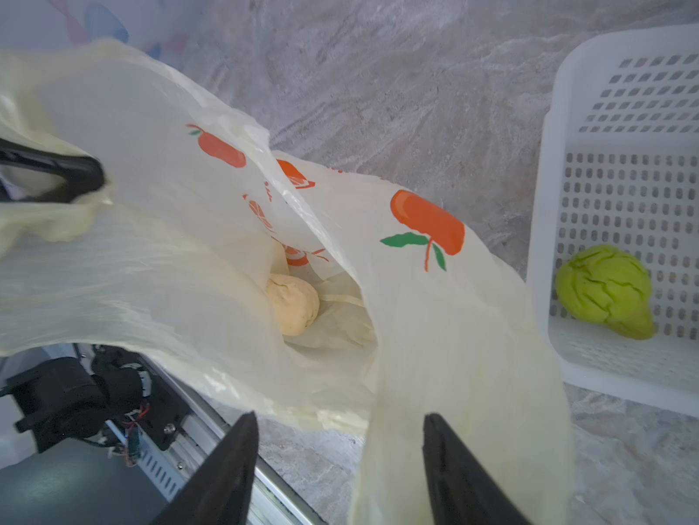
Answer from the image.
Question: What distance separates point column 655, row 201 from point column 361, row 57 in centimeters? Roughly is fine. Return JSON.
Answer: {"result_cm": 38}

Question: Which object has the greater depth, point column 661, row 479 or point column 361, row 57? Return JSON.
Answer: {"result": "point column 361, row 57"}

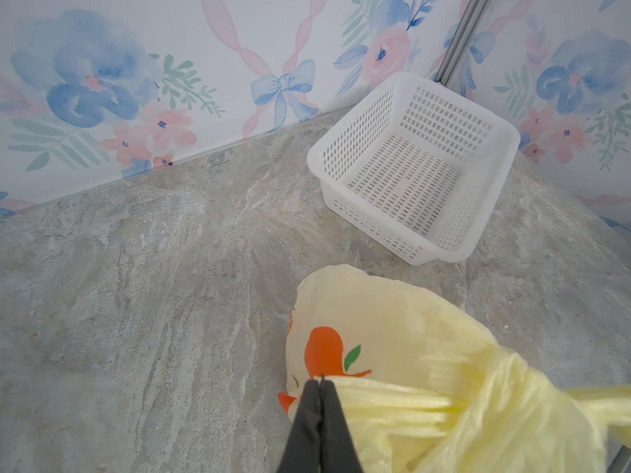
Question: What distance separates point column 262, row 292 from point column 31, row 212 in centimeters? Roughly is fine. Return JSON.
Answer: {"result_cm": 38}

